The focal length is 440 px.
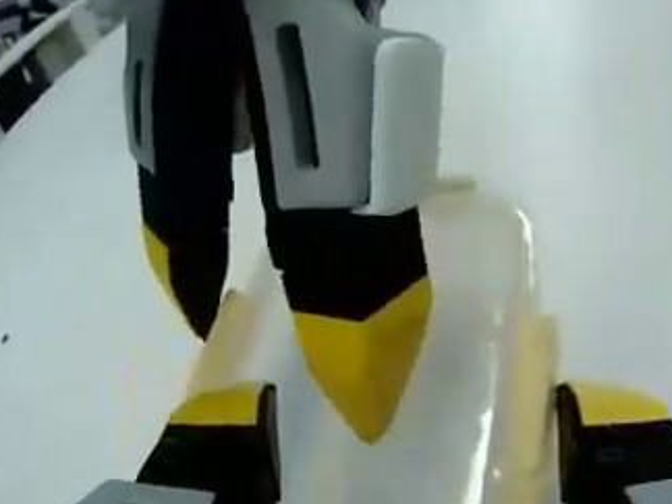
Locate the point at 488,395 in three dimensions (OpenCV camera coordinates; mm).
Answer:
(66, 67, 185)

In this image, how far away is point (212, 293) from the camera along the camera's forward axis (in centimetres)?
15.3

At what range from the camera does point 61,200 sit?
43.9 cm

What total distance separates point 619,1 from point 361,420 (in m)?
0.483

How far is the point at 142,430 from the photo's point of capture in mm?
231

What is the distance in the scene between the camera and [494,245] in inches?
9.04

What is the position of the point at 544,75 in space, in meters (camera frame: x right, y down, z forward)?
(0.164, -0.138, 0.302)

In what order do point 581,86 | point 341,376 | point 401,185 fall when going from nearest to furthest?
point 401,185, point 341,376, point 581,86

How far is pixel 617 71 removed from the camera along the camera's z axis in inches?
10.91

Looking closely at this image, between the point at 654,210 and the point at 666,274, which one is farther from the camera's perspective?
the point at 654,210

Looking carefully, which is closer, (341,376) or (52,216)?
(341,376)

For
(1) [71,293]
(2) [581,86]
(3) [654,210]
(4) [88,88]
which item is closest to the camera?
(3) [654,210]

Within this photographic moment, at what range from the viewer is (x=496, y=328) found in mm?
202

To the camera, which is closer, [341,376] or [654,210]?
[341,376]

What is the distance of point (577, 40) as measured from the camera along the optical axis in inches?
12.56

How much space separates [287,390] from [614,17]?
433 mm

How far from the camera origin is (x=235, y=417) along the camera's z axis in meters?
0.096

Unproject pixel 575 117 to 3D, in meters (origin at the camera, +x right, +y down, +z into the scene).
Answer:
(0.166, -0.091, 0.265)

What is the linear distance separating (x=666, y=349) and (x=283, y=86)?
198 millimetres

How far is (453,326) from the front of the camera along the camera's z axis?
0.694 ft

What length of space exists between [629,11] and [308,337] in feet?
1.500

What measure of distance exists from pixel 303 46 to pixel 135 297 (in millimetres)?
281

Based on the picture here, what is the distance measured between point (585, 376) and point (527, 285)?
58mm
